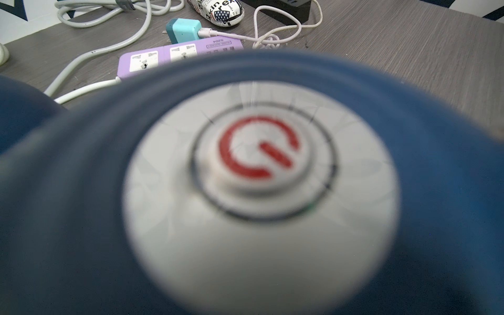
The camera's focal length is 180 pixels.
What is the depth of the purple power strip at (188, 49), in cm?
22.4
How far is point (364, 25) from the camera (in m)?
0.324
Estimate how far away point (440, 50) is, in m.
0.283
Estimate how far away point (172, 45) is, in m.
0.235
